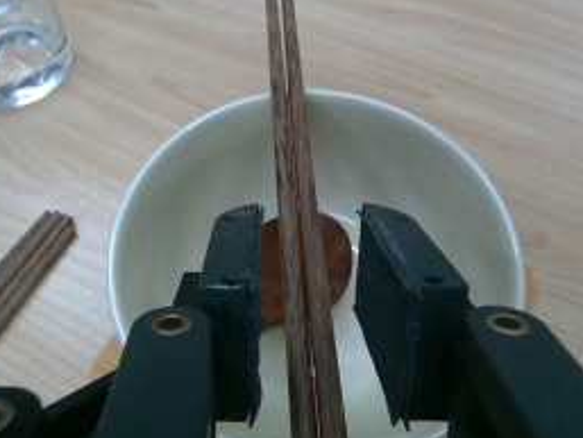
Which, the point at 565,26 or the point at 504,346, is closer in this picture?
the point at 504,346

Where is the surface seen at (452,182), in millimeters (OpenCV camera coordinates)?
(54, -12, 167)

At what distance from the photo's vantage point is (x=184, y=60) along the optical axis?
0.920ft

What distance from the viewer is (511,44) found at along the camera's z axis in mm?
290

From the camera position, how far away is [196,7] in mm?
304

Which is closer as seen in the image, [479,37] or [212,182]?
[212,182]

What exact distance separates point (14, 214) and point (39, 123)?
0.056 metres

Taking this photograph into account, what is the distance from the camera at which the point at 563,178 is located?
0.797ft

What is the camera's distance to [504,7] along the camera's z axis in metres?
0.306

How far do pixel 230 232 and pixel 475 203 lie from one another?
9.7cm

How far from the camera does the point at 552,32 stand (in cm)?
29.5

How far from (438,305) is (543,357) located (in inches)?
0.61

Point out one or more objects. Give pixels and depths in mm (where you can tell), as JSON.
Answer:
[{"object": "bowl", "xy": [457, 214], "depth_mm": 168}, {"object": "chopsticks", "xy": [289, 112]}, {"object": "spoon", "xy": [332, 257]}]

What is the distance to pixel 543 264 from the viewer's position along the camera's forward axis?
21.9 centimetres

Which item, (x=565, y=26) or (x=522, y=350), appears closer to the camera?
(x=522, y=350)

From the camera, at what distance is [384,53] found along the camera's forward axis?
285 mm

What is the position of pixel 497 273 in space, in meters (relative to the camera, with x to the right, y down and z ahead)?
(0.061, 0.016, 0.149)

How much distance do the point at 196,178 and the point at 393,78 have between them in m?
0.149
